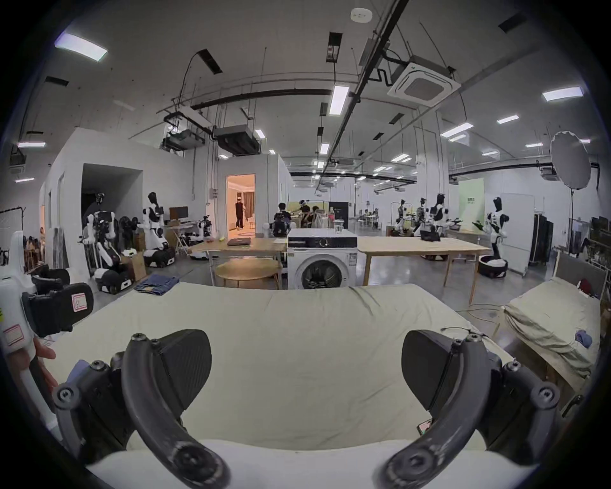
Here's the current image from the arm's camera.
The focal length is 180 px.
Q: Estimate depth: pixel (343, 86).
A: About 2429 mm from the camera.
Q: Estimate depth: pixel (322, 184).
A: About 7492 mm from the camera.
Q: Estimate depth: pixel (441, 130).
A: About 4547 mm from the camera.
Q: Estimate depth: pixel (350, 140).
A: About 7389 mm from the camera.
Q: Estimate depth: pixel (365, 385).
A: About 408 mm from the camera.
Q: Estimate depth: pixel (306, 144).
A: About 7603 mm from the camera.
